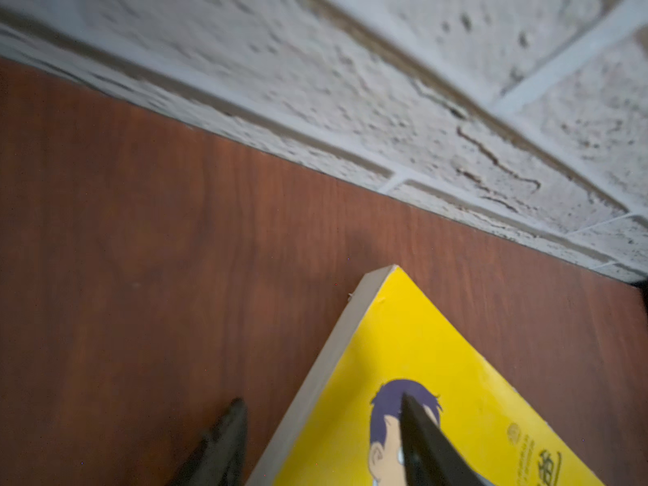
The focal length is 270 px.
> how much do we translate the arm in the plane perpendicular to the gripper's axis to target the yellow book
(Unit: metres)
right: 0.028 metres, then up: 0.002 metres
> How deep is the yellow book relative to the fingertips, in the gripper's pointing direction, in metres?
about 0.021 metres
